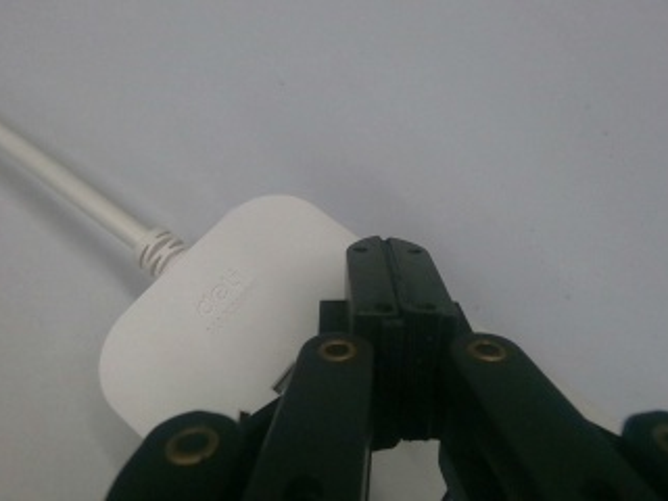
farther from camera: the point at (x=406, y=387) or the point at (x=330, y=163)?
the point at (x=330, y=163)
How far is the point at (x=330, y=163) located from the point at (x=406, y=387) (cm)?
10.8 cm
Depth to the point at (x=491, y=445), please. Answer in cm.
5.8 cm
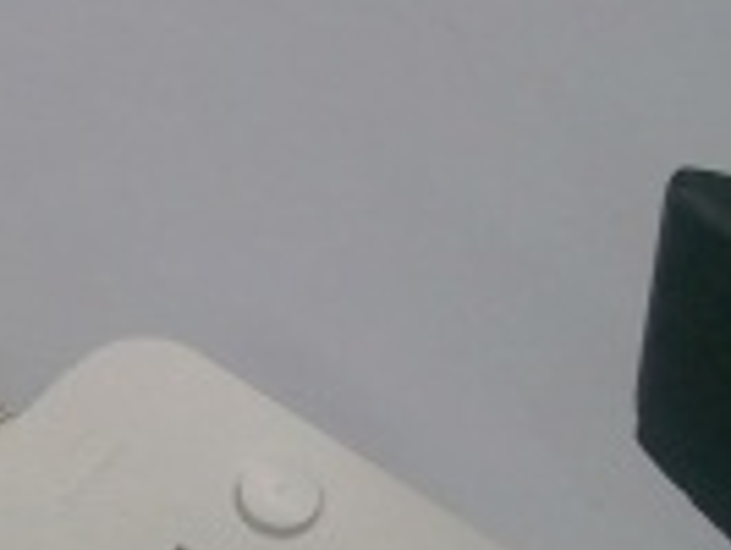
farther from camera: the point at (x=222, y=475) or the point at (x=343, y=189)?
the point at (x=343, y=189)
How far is the point at (x=222, y=475) located from the point at (x=458, y=118) (cm)?
16.2 cm
Depth to the point at (x=458, y=118), please. Answer in cm.
34.6 cm
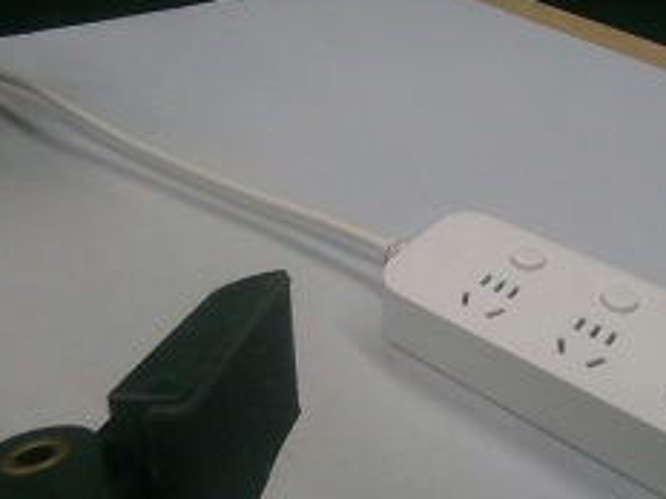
farther from camera: the point at (x=96, y=216) or the point at (x=90, y=130)?
the point at (x=90, y=130)
How far is the power strip seen at (x=578, y=357) located from the point at (x=285, y=480) (cm)?
11.1 cm
Depth to the power strip seen at (x=578, y=357), please. Answer in cm.
20.9 cm
